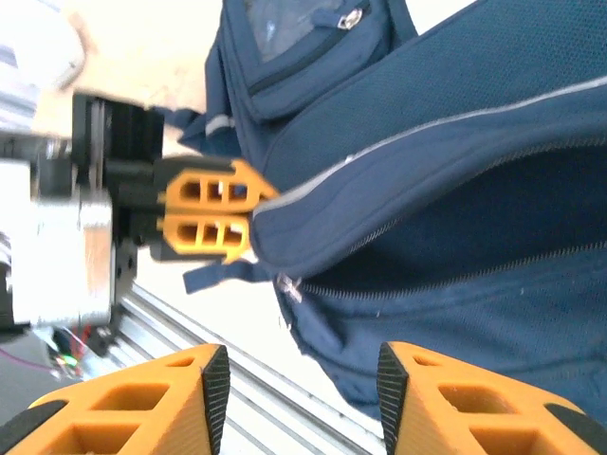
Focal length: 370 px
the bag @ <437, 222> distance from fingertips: 4.9 in.
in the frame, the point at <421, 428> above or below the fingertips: Below.
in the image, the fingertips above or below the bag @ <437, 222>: Below.
